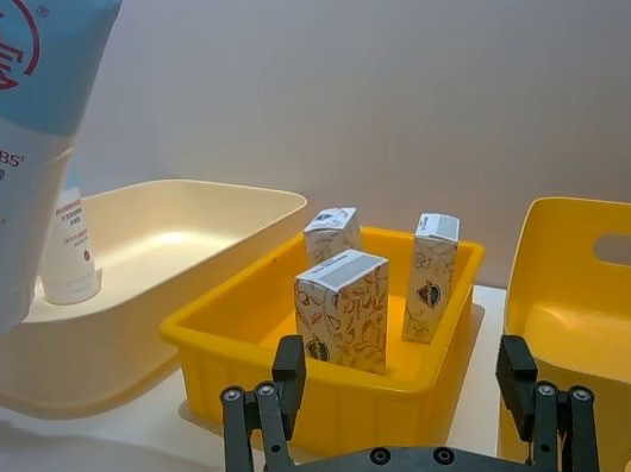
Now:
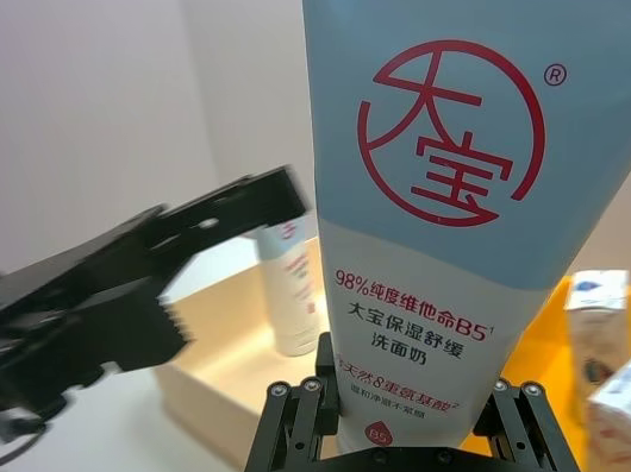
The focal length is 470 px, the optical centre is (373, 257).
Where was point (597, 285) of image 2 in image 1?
[330, 216]
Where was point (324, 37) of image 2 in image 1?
out of view
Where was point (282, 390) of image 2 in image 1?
on the gripper
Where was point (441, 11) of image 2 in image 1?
out of view
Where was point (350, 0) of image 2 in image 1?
out of view
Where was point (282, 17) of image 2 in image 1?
out of view
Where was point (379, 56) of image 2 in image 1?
out of view
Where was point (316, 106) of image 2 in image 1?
out of view
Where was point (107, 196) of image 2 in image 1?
out of view
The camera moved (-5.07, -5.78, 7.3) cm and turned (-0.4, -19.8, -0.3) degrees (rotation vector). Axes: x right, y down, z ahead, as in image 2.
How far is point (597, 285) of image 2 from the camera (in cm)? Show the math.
Match in image 1: (330, 216)
Lens distortion: small
With the camera's turn undone = (330, 216) rotated by (0.4, 19.8, 0.3) degrees = (495, 212)
Shift in x = 495 - 597 = -102 px
Pixels from centre = 495 - 373 = 122 px
Depth = (focal length * move right - pixels from centre * move ahead) / shift = (470 * (-5.07) - 122 * 7.3) / (-102) = (-2382.9 - 890.6) / (-102) = -3273.5 / (-102) = 32.1 cm
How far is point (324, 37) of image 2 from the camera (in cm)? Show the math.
Match in image 1: out of view, so can't triangulate
Depth ~ 9.5 cm
